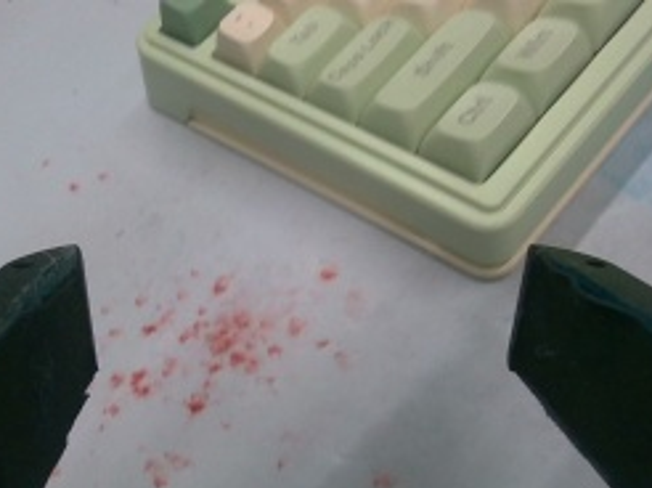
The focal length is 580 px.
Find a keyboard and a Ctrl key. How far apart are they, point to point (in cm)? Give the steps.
Keyboard: pixel (443, 110), depth ~ 14.0 cm
Ctrl key: pixel (478, 133), depth ~ 12.8 cm
Offset in the image plane ~ 1.0 cm
Depth offset = 14.0 - 12.8 = 1.2 cm
Distance = sqrt(offset in the image plane**2 + depth offset**2) = sqrt(1.0**2 + 1.2**2) = 1.6 cm
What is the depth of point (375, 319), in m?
0.148
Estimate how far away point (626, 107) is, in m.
0.140
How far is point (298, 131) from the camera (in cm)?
15.5
